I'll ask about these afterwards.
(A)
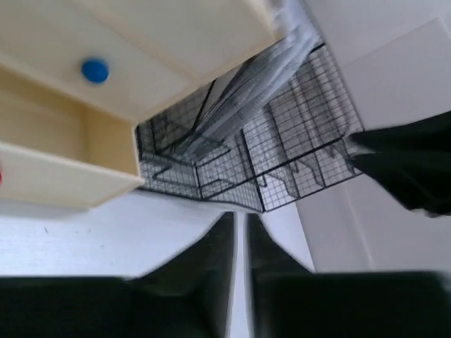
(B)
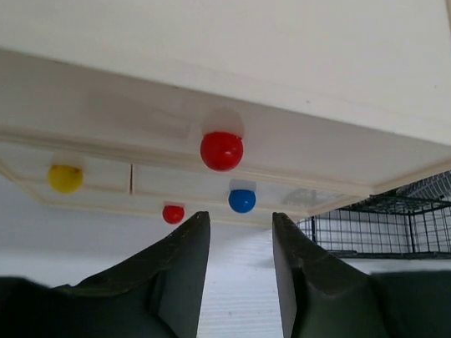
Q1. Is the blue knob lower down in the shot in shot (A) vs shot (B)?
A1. no

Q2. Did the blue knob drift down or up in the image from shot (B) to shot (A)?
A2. up

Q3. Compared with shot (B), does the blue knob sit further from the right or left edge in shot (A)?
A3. right

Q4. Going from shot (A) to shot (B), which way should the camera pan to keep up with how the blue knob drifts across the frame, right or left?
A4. right

